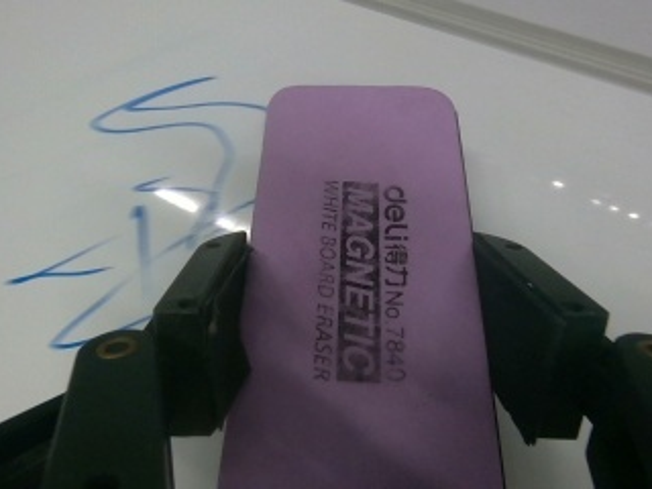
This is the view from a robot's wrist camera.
- the spot at x=335, y=432 z distance from camera (inches): 2.9
- depth excess of the spot at x=25, y=174 over the spot at x=420, y=168 (inches): 1.9
- camera-to-spot at x=53, y=131 distance (inches): 5.9
- depth diff the spot at x=628, y=106 - the spot at x=216, y=414 (inches): 3.3
